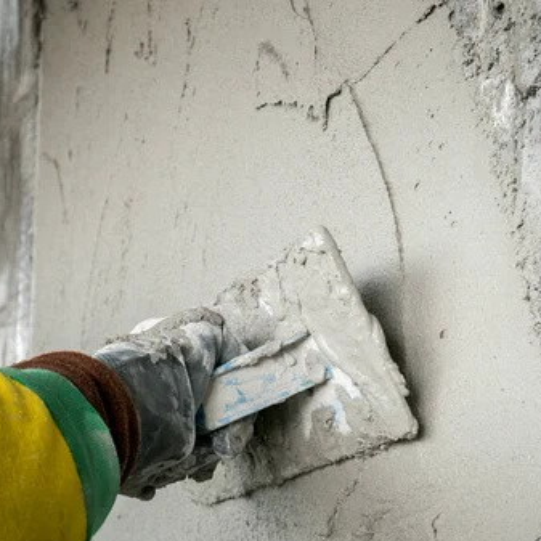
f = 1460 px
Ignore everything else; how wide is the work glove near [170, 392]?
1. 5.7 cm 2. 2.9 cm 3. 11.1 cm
3

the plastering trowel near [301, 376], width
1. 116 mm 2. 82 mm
1

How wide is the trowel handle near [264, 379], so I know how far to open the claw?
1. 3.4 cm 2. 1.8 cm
1

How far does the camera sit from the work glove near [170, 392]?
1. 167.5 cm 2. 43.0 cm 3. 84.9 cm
3

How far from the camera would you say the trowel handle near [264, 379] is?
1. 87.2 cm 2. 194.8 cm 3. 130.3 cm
1

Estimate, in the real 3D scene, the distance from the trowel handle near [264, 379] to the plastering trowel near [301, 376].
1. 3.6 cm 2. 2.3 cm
2

